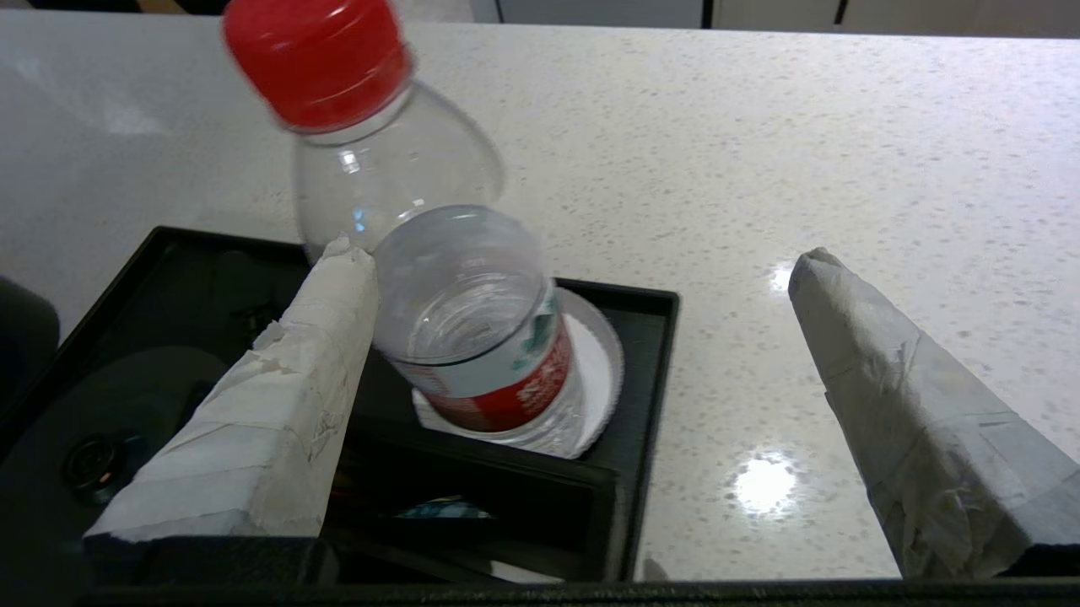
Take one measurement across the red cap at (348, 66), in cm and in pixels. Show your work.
Actual size ~ 3.4 cm
Edge pixels: (240, 66), (410, 66)
Apparent size = 410 - 240 = 170 px
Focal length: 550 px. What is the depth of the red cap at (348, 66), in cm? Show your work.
Depth = focal length * actual size / apparent size = 550 * 3.4 / 170 = 11.0 cm
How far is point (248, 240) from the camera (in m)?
0.356
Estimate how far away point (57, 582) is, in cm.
24.6
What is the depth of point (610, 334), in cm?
27.1
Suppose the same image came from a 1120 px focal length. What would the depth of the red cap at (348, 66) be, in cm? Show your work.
Depth = focal length * actual size / apparent size = 1120 * 3.4 / 170 = 22.4 cm
